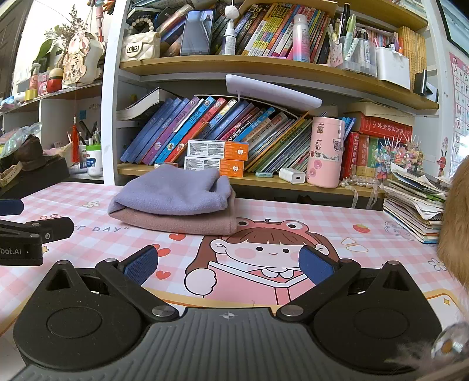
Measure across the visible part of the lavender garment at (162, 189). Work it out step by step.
Real size ≈ 17.4 cm
Edges: (122, 188), (231, 191)
Apparent size = √((231 - 122)² + (191 - 188)²) = 109 px
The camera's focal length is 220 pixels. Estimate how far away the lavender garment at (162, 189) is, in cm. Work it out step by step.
Depth = focal length × real size / apparent size = 220 × 17.4 / 109 = 35.1 cm
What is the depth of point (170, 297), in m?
0.194
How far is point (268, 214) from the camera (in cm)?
41.2
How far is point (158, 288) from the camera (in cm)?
20.4
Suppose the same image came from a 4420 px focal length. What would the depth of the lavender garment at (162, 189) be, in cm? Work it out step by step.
Depth = focal length × real size / apparent size = 4420 × 17.4 / 109 = 705.6 cm
